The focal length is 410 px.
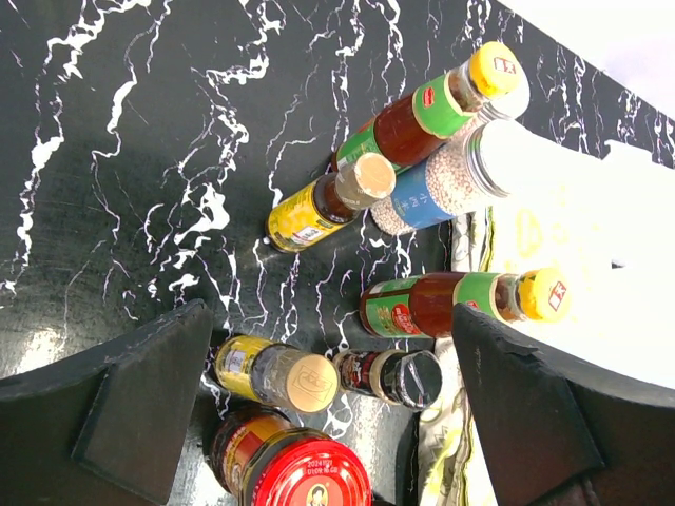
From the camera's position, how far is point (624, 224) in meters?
0.544

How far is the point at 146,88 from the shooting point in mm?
335

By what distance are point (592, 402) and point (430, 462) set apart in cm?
34.4

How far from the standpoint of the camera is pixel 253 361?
24.0 centimetres

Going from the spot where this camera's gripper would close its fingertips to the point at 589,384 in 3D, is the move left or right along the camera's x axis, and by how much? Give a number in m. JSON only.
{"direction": "right", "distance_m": 0.048}

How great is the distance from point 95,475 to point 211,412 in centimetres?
26.2

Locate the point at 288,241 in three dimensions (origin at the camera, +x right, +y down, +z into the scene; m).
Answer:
(-0.041, -0.012, 0.334)

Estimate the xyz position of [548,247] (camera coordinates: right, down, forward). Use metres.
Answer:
(0.248, -0.011, 0.482)

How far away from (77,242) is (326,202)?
186mm

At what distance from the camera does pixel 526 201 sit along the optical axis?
1.615 feet

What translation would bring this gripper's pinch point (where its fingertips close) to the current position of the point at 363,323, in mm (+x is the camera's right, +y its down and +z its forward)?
(25, 43, 240)

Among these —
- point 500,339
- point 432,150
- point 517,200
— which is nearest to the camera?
point 500,339

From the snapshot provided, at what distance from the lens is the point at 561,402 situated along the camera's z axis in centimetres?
7.9

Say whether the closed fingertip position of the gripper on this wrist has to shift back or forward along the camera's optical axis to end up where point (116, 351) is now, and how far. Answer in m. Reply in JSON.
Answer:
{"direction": "back", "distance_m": 0.058}

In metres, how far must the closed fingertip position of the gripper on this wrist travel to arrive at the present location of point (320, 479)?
0.114

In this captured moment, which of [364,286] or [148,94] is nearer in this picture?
[148,94]

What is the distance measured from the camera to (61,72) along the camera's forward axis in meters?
0.309

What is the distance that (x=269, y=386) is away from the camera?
0.706ft

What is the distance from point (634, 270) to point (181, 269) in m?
0.547

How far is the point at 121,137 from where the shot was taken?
12.63 inches

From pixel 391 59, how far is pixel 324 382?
0.391 metres

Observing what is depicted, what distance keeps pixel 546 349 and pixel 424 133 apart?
0.229m

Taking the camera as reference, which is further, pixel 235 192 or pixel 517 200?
pixel 517 200

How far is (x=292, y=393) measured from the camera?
0.645 feet

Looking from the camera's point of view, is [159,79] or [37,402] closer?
[37,402]

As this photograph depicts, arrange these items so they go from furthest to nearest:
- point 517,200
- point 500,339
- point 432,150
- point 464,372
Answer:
point 517,200, point 432,150, point 464,372, point 500,339

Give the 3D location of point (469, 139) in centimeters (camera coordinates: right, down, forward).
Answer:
(9.5, -8.5, 29.9)
